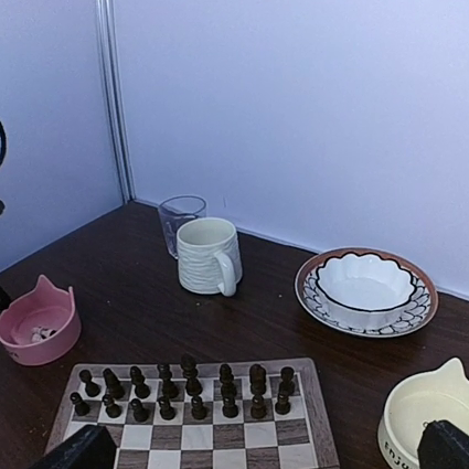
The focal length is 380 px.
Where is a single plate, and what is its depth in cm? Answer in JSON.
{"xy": [423, 307], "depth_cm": 47.1}
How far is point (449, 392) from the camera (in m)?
0.365
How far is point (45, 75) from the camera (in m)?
0.643
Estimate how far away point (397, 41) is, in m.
0.454
